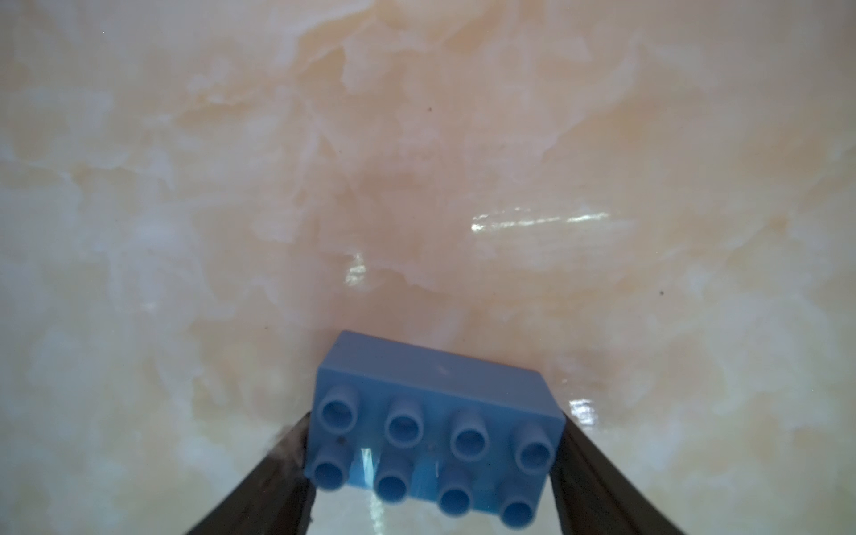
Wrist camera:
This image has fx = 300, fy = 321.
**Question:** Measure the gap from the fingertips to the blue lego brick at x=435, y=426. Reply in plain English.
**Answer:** Right now, the blue lego brick at x=435, y=426 is 2.5 centimeters from the gripper tips.

